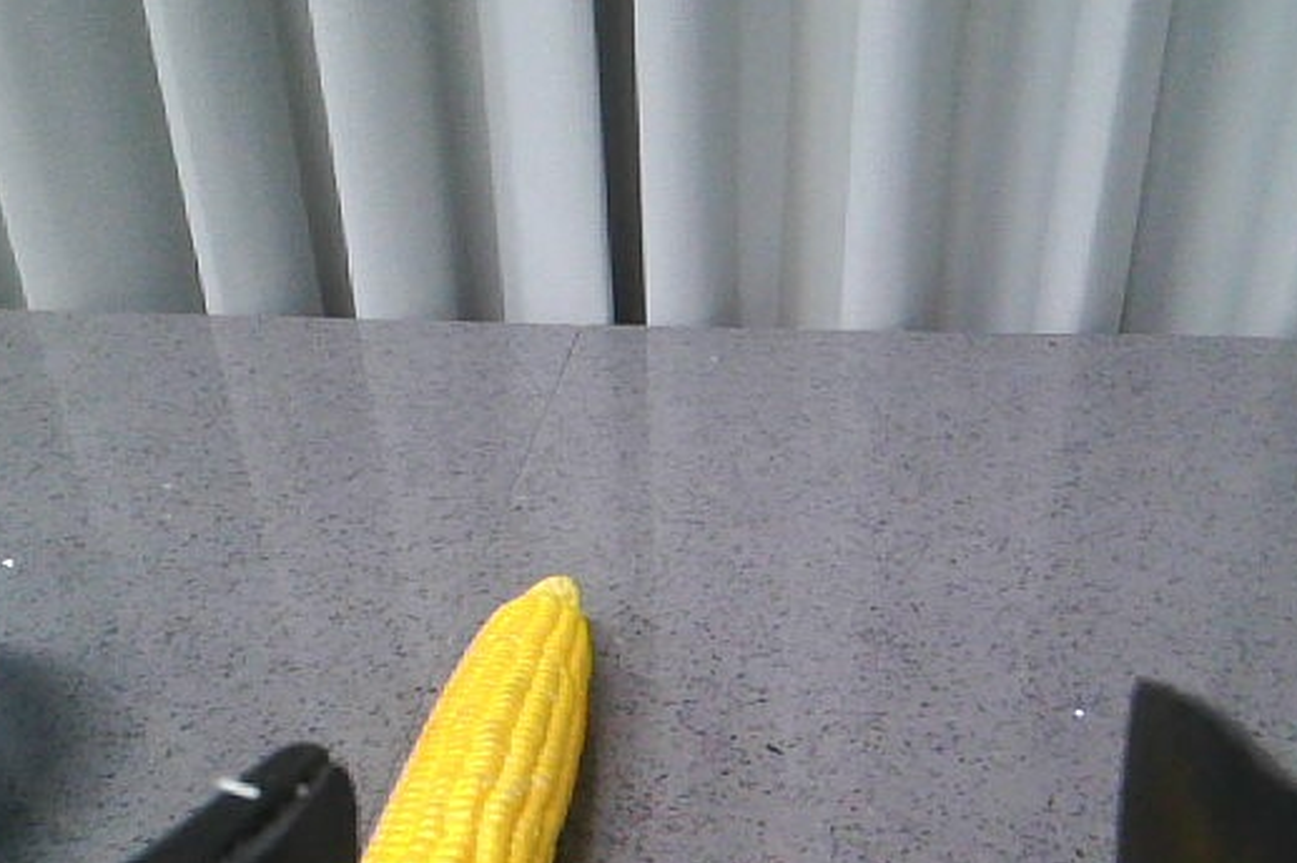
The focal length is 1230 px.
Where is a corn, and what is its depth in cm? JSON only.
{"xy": [465, 839], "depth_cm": 31.0}
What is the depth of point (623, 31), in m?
0.666
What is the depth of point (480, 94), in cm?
69.2
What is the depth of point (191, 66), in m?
0.670
